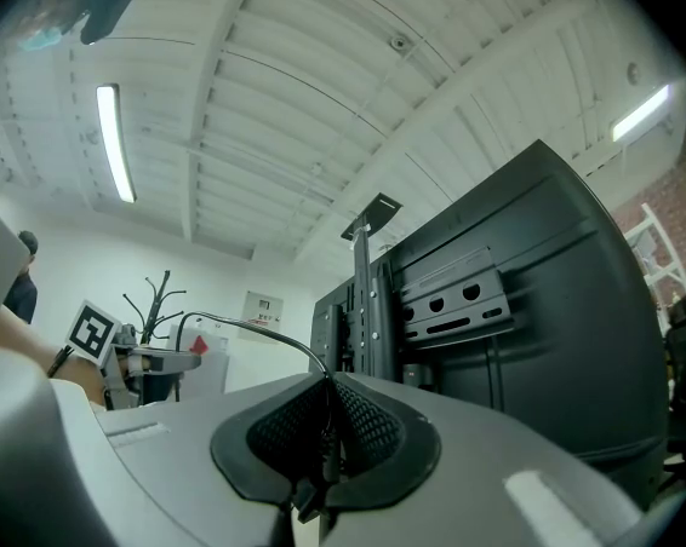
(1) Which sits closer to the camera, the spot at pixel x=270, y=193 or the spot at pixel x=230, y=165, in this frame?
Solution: spot at pixel x=230, y=165
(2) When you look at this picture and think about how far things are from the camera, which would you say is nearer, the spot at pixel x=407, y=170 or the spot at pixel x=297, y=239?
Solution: spot at pixel x=407, y=170
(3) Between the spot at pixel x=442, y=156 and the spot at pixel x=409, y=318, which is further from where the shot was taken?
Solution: spot at pixel x=442, y=156
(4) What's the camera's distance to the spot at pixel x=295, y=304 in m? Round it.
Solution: 2.4
